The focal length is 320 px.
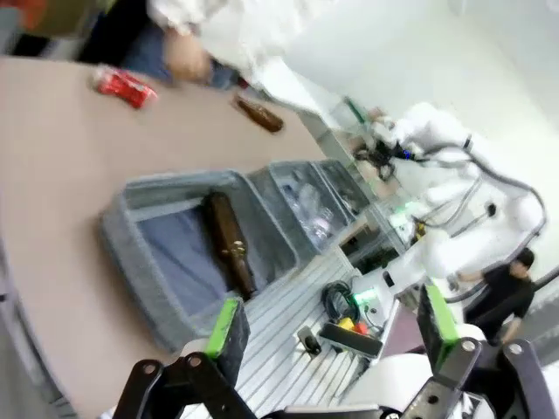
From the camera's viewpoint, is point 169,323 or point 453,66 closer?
point 169,323

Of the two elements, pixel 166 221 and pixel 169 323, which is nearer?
pixel 169 323

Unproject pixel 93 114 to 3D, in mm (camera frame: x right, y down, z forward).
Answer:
(-338, -180, 486)

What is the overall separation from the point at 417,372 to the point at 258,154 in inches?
27.43

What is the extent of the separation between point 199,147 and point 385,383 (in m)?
0.58

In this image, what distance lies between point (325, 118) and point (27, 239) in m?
2.08

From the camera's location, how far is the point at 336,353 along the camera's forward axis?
85.9cm

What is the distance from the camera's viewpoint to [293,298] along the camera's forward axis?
860 millimetres

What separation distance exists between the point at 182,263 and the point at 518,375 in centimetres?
46.1

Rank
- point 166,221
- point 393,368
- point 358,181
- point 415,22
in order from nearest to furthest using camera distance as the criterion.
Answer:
point 393,368 → point 166,221 → point 358,181 → point 415,22

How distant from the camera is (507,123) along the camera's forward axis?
2.67 metres

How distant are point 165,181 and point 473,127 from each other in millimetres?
3504

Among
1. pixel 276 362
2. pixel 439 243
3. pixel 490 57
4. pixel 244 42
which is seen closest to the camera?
pixel 276 362

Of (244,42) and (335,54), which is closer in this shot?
(244,42)

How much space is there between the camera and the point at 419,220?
2198 millimetres

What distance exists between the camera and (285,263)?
57.9 centimetres

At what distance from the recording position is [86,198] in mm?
401

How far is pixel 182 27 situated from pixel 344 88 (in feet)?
11.36

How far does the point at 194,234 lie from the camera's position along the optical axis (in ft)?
1.71

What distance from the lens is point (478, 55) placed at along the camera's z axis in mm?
2707

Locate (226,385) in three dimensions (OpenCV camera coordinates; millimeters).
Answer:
(-16, 51, 85)

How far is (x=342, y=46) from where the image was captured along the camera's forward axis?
300.7cm

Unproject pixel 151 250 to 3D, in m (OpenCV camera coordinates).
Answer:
(-0.187, 0.052, 0.436)
